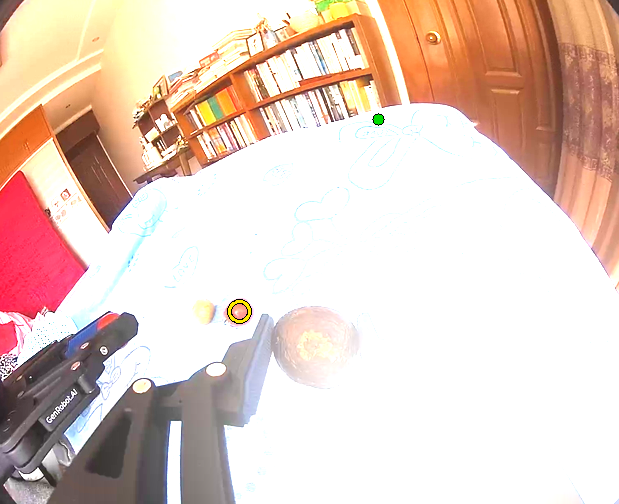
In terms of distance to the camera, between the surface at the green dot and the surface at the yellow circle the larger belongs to the surface at the green dot.
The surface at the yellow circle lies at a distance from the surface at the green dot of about 18 inches.
